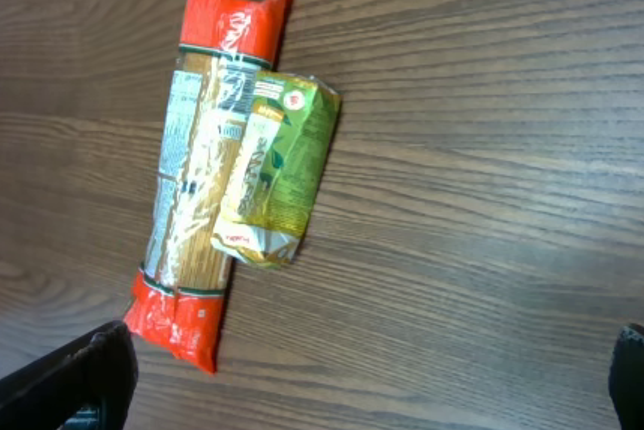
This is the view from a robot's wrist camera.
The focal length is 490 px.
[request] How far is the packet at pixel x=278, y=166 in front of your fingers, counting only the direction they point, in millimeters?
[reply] 235 millimeters from the fingertips.
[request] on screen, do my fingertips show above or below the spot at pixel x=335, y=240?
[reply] The fingertips appear below the spot at pixel x=335, y=240 in the picture.
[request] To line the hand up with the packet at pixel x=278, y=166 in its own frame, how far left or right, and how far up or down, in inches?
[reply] Shift 2.6 inches left and 2.6 inches down.
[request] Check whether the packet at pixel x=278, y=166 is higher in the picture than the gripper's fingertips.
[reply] Yes.
